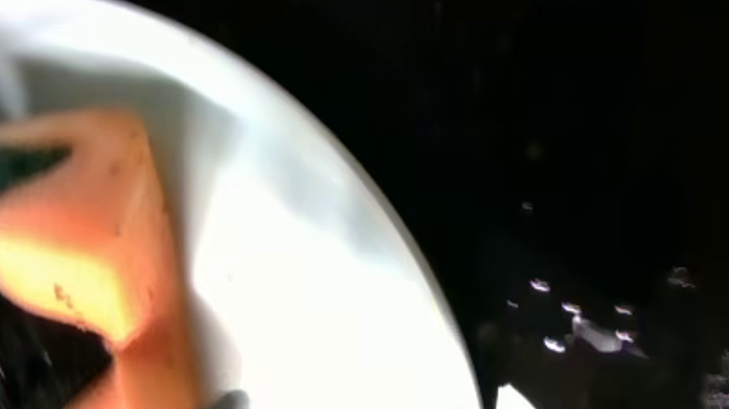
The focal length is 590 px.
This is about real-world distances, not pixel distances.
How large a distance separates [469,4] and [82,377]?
115 mm

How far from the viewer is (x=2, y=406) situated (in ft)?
0.413

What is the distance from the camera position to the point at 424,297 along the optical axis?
0.409 feet

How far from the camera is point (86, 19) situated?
5.10 inches

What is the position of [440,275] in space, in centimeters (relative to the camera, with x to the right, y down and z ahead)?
(1.7, 1.5, 12.7)

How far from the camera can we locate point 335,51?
0.124 meters

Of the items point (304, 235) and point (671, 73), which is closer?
point (671, 73)

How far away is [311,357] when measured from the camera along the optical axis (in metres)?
0.141

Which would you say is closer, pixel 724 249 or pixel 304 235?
pixel 724 249

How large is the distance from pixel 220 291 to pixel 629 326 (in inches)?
3.67

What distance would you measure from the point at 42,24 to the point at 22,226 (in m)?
0.046

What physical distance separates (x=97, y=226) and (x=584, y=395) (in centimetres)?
10.7

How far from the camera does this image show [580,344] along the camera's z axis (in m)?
0.121

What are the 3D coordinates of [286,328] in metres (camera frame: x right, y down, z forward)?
(-0.018, 0.029, 0.141)

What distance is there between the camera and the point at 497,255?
122 mm

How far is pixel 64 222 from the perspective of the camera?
0.119 m

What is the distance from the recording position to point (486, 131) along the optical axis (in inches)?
4.65

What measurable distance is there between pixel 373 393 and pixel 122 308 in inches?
2.30

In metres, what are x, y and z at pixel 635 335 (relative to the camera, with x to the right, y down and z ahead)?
(0.056, 0.027, 0.117)

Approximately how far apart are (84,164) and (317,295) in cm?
5.6

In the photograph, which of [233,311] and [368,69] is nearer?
[368,69]
